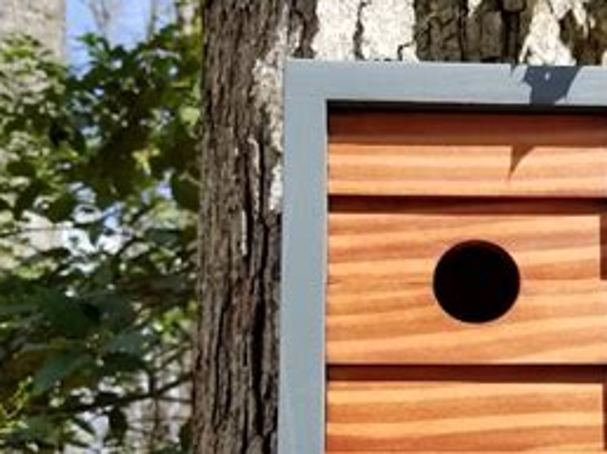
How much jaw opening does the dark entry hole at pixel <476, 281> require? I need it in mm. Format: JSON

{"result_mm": 39}

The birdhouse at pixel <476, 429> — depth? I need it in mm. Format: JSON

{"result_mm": 861}

